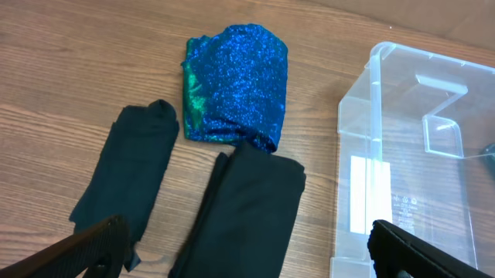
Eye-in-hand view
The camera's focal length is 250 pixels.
how wide the sparkly blue cloth at 234,65 is in centimetres? 15.9cm
Compare the container with the sparkly blue cloth at 234,65: which one is closer to the camera? the sparkly blue cloth
How far off is the black cloth at 234,248 from whoever took this picture in centimetres? 31.6cm
